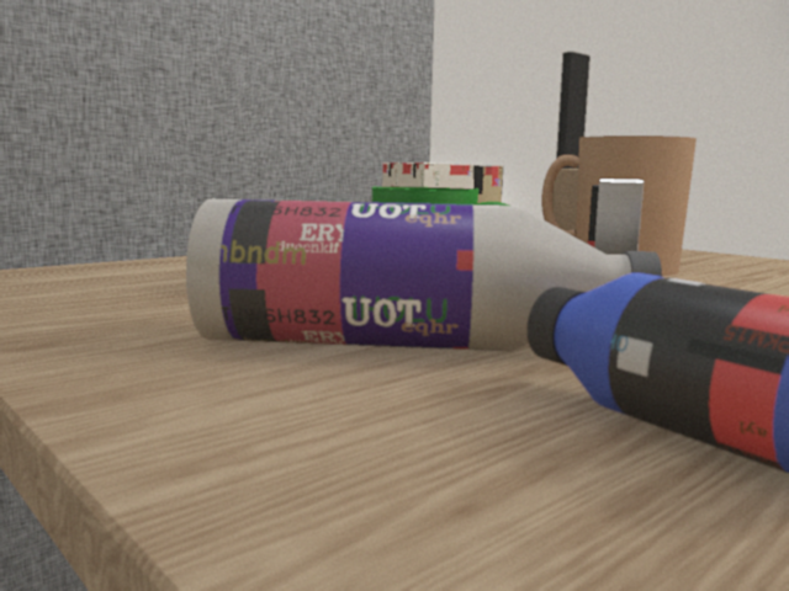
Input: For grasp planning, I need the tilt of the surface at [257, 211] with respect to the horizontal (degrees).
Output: 27
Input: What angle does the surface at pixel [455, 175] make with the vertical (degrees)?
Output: 0
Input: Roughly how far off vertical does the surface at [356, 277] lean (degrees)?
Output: 7
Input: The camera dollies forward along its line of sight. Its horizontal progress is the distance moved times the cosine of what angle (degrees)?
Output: 11
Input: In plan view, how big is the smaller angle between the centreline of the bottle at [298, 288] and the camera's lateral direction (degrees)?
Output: 4
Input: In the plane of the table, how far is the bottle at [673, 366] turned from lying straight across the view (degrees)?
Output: 55
